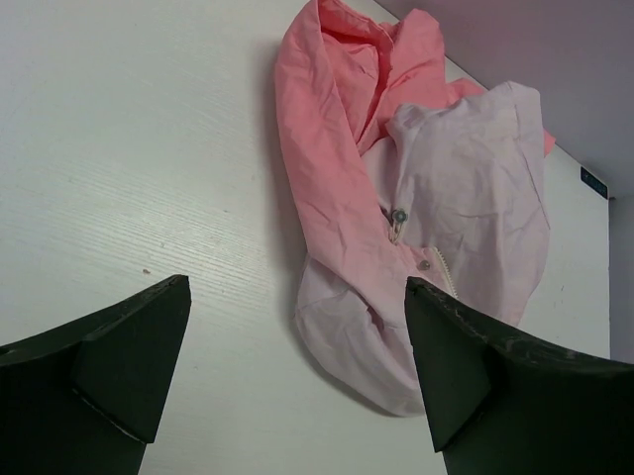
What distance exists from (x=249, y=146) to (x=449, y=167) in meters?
0.22

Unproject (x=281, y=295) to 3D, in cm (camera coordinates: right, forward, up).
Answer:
(-3.1, 43.4, -6.0)

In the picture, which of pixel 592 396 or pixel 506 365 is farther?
pixel 506 365

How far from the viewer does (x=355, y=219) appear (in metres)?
0.39

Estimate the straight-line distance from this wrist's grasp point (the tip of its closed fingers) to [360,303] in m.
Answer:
0.24

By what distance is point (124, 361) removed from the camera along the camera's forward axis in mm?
98

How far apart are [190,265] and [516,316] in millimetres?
349

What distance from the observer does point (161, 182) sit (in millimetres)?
391

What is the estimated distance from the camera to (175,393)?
36.5cm

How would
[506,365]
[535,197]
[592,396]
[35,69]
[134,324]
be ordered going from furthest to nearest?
[535,197], [35,69], [134,324], [506,365], [592,396]

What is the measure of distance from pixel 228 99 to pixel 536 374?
0.44 meters

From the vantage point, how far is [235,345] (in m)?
0.40

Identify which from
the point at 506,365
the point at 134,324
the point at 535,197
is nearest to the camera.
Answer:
the point at 506,365

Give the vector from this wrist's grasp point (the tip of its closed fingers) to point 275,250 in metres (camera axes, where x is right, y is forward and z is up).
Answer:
(-0.033, 0.290, 0.006)

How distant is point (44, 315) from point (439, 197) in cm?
38.1

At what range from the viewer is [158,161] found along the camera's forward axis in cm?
39.2

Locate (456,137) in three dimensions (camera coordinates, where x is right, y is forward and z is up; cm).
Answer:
(15.2, 40.2, 10.8)

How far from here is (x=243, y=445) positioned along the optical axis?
1.269ft

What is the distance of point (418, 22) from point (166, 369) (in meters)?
0.55

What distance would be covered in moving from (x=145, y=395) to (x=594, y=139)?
0.89 meters

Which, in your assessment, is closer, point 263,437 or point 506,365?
point 506,365

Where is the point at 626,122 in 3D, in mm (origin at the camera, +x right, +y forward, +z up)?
(558, 678, 210)

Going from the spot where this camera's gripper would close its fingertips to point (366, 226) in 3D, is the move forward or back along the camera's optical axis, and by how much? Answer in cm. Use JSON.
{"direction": "forward", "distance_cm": 24.5}

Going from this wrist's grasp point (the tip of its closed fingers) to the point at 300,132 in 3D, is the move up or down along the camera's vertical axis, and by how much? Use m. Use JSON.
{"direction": "up", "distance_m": 0.130}

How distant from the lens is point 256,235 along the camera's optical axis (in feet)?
1.41

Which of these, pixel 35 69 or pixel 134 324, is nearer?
pixel 134 324

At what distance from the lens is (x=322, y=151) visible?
0.40 metres
